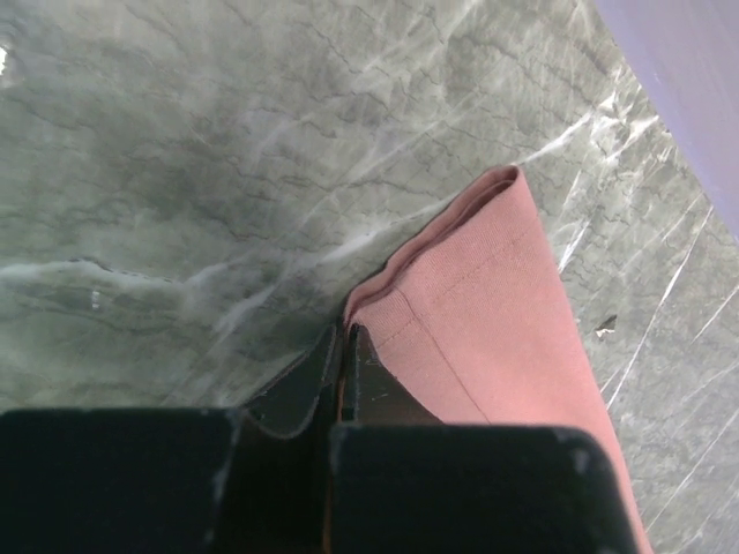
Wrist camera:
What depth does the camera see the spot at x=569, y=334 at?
9in.
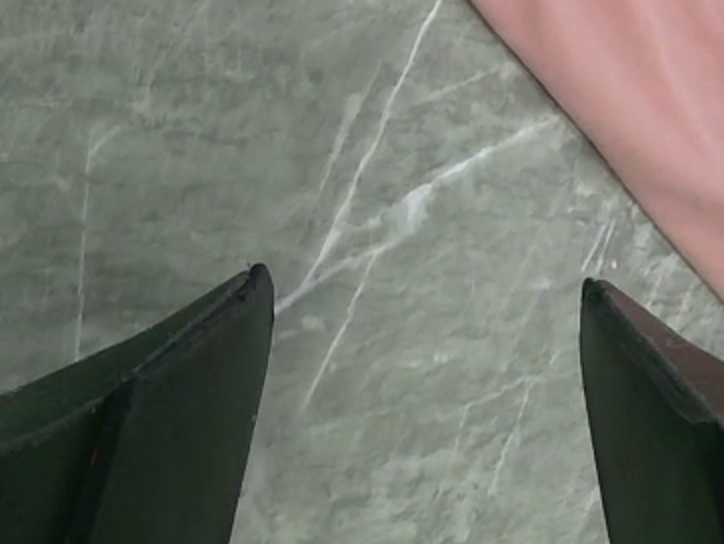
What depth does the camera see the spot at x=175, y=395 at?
4in.
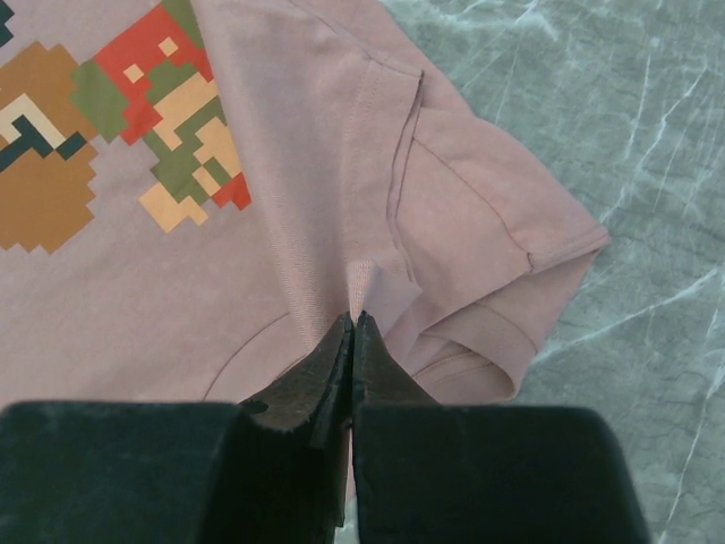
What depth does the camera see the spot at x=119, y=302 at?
8in.
